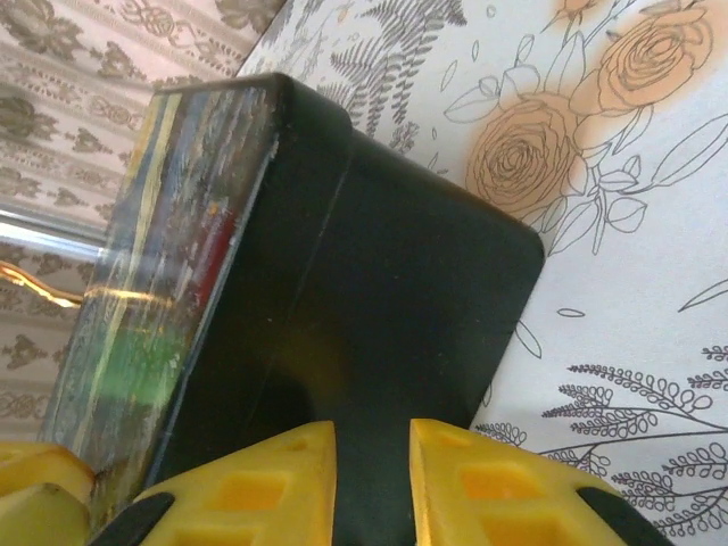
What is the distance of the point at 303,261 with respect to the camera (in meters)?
0.08

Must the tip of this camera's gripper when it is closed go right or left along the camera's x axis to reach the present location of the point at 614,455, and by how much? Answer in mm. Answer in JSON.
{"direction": "right", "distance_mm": 54}

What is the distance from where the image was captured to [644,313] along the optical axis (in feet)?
0.33

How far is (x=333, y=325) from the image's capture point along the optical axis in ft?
0.29

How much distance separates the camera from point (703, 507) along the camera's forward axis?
0.277 ft

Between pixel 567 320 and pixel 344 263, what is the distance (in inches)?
2.54

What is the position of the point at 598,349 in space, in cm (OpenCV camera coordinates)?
(5.6, 1.9, 10.7)

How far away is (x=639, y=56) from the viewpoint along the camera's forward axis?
0.12 meters

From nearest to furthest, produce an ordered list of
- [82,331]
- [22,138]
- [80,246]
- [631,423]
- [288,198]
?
[288,198] < [631,423] < [82,331] < [22,138] < [80,246]

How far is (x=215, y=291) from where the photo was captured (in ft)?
0.25

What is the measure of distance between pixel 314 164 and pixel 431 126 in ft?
0.38

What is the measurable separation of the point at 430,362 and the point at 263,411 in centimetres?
4.3

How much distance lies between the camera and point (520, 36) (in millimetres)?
152

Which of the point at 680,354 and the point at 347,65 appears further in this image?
the point at 347,65

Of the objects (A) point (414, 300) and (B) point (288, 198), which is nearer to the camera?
(B) point (288, 198)

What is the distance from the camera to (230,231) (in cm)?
7.6

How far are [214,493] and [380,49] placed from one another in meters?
0.22

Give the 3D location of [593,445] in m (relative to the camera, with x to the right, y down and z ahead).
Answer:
(0.053, 0.040, 0.102)

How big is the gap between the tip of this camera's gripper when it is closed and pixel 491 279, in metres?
0.05

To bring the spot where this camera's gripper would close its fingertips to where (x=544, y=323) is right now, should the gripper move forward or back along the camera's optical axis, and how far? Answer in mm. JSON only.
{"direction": "forward", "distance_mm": 26}

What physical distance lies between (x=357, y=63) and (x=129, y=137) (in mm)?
404

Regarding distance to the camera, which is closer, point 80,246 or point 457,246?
point 457,246

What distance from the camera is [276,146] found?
0.238 ft

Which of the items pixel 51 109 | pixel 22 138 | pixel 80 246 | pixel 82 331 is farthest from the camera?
pixel 80 246

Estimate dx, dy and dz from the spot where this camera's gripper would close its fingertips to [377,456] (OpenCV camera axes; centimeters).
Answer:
(0.1, 1.0, 1.7)

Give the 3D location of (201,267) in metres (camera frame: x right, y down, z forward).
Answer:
(-0.031, -0.001, 0.082)

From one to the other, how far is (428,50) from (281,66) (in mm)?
181
